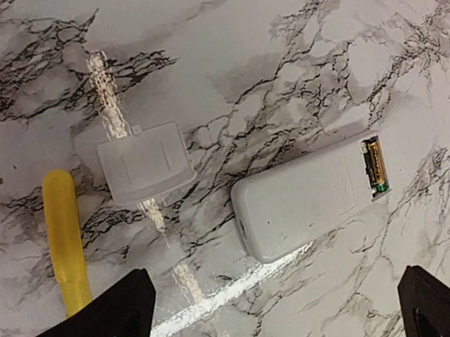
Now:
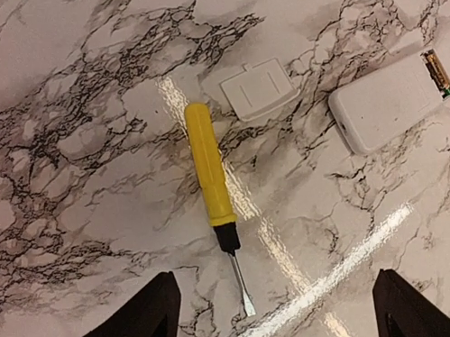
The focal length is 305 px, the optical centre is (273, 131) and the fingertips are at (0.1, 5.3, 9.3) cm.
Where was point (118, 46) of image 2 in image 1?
out of view
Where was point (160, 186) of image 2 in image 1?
[14, 262]
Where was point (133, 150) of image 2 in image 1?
out of view
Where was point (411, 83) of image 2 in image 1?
[340, 179]
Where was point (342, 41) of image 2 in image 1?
[269, 110]
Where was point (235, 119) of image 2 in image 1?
[109, 196]
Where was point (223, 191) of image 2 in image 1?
[81, 289]
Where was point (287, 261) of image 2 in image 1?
out of view
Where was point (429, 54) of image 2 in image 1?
[371, 142]
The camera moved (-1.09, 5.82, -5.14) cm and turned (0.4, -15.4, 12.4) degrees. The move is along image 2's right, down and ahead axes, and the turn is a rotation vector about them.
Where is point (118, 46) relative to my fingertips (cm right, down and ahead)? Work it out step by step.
Same point in image 1: out of view, so can't triangulate
Estimated depth ≈ 20.3 cm
Right of the camera ≈ -11.6 cm
Down from the camera ≈ -6.4 cm
Offset = (right, down, depth) − fingertips = (-11.6, -6.4, 20.3) − (0.1, 5.3, 9.3) = (-11.7, -11.7, 11.0) cm
Between the fingers? no
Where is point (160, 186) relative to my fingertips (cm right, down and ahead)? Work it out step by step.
Same point in image 1: (14, 262)
Lens distortion: too large to triangulate
Estimated depth ≈ 19.3 cm
Right of the camera ≈ -7.5 cm
Down from the camera ≈ 3.7 cm
Offset = (right, down, depth) − fingertips = (-7.5, 3.7, 19.3) − (0.1, 5.3, 9.3) = (-7.6, -1.6, 10.0) cm
Between the fingers? no
